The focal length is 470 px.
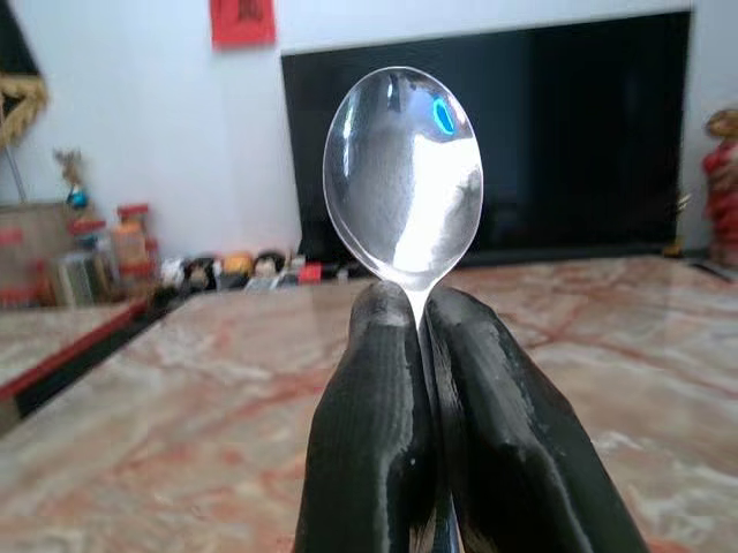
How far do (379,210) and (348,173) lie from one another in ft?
0.04

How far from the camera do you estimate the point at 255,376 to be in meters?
0.50

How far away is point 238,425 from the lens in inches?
15.94

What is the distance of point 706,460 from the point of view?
0.30 meters

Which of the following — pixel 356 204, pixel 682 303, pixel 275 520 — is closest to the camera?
pixel 356 204

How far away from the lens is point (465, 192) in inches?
4.56

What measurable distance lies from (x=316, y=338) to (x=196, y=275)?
3.004ft

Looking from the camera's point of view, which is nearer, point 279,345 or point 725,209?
point 279,345

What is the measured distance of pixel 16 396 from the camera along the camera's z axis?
551 mm

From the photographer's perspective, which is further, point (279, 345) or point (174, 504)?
point (279, 345)

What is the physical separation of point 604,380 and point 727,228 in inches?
42.08

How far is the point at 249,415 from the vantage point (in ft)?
1.38

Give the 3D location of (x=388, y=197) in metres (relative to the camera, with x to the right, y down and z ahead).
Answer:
(0.005, -0.018, 0.115)

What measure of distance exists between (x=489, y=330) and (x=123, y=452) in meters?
0.41

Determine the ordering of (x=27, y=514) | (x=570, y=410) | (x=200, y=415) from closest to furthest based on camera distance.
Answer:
(x=570, y=410)
(x=27, y=514)
(x=200, y=415)

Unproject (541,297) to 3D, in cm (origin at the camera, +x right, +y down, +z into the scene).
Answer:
(24.2, 4.0, 64.5)

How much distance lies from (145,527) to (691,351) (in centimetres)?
49.2

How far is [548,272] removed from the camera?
786 mm

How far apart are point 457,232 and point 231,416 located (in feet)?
1.21

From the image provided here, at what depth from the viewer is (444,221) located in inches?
4.50

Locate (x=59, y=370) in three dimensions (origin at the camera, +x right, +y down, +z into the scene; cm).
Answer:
(-42.3, 13.9, 63.3)

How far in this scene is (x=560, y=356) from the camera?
0.47 meters

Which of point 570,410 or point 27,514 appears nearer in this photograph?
point 570,410
